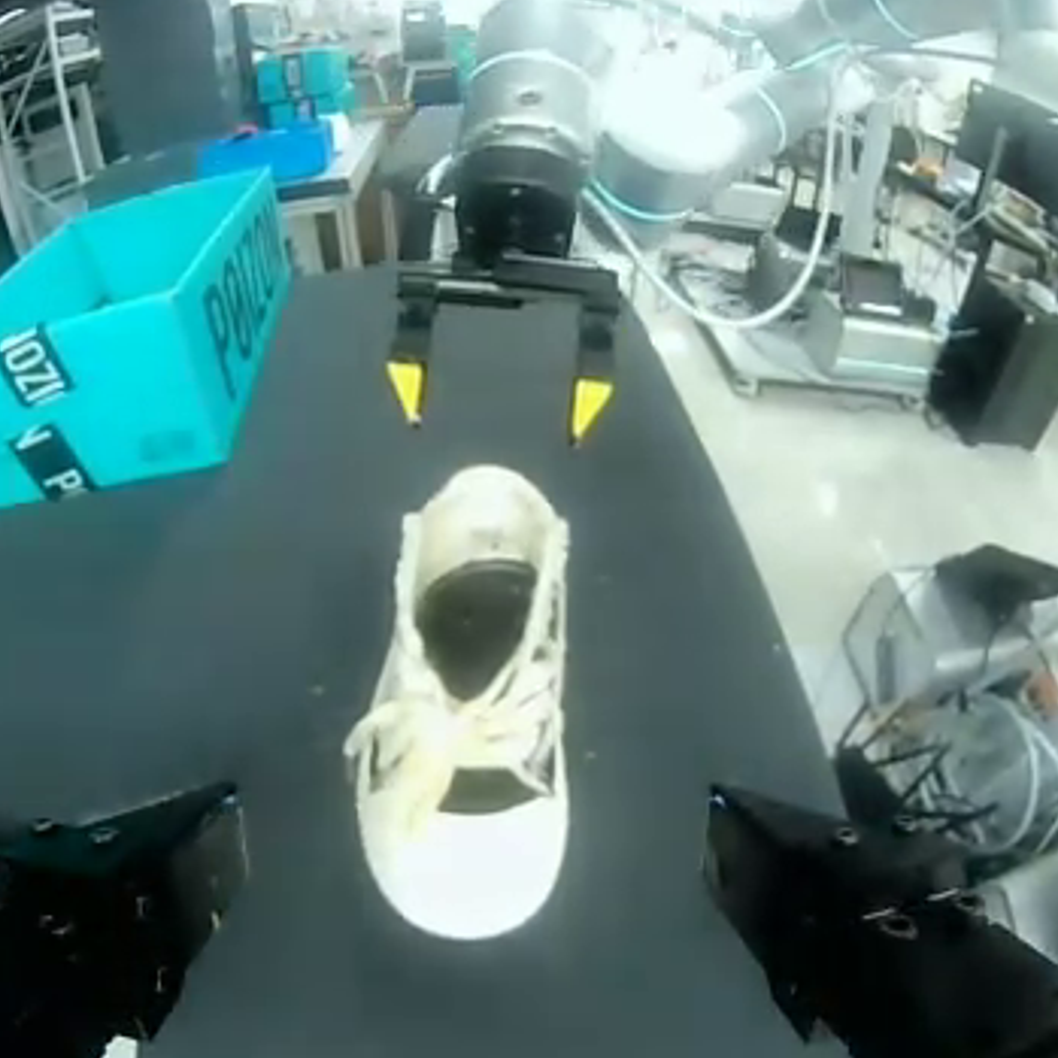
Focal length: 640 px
1. Do you know how wide the shoe at pixel (468, 704) is?
Measured across, the shoe at pixel (468, 704) comes to 80 mm.
2. Pick the nearer of the teal shoebox at pixel (104, 356) and the shoe at pixel (468, 704).
The teal shoebox at pixel (104, 356) and the shoe at pixel (468, 704) differ in depth, and the closer of them is the shoe.
3. For the log: distance between the teal shoebox at pixel (104, 356) and the shoe at pixel (468, 704)?
The shoe at pixel (468, 704) lies at a distance from the teal shoebox at pixel (104, 356) of about 363 mm.
